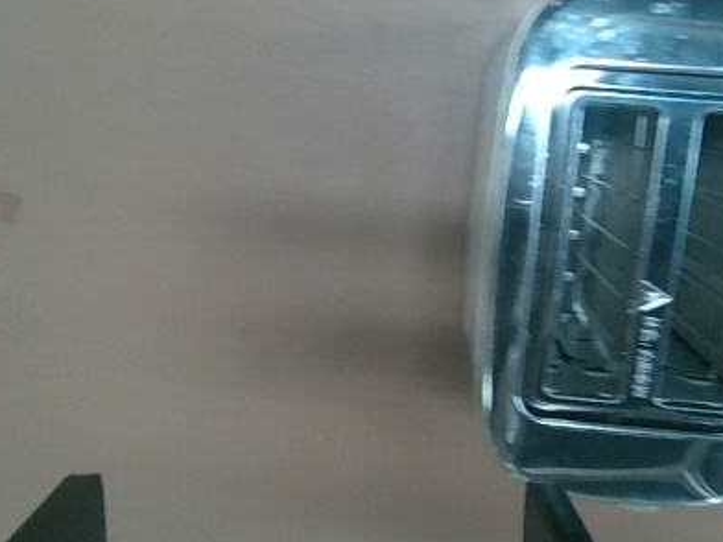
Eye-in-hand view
The real-world distance between the toaster seen at <666, 271> and pixel <222, 284> is approximately 32 centimeters.
The real-world distance between pixel <106, 301> and pixel <100, 111> is approximately 14 centimeters.
The real-world distance between pixel <687, 159> and pixel <653, 98> is approximately 3 centimeters.
